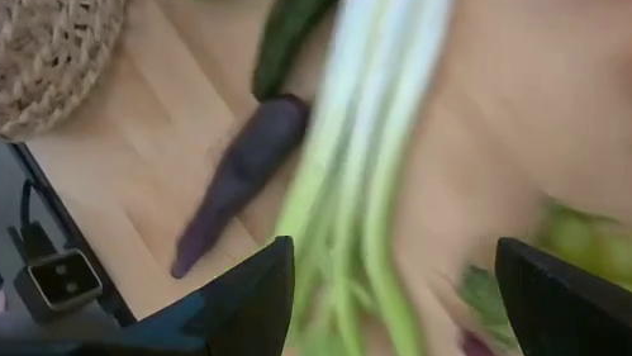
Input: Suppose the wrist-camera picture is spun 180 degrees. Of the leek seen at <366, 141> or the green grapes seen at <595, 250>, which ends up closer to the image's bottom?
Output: the leek
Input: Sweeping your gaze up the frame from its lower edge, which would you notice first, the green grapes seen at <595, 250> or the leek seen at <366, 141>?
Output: the green grapes
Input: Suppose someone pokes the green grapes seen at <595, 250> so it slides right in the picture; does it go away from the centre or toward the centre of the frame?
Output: away from the centre
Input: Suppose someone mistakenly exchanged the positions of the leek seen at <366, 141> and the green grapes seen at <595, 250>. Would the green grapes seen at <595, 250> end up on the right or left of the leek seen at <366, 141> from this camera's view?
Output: left
